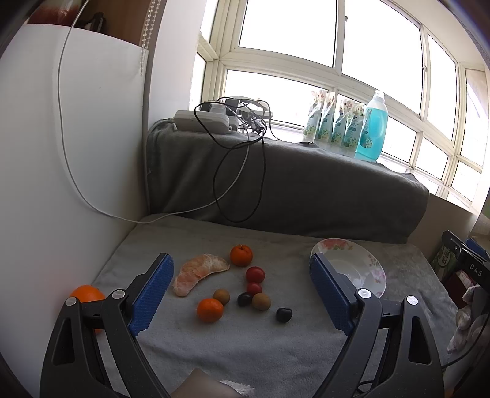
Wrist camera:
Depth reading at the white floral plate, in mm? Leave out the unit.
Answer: 357
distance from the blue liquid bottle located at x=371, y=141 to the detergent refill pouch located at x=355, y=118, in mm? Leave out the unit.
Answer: 124
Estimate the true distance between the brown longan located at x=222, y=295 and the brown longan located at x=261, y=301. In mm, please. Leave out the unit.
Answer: 57
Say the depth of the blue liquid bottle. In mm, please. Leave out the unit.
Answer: 625
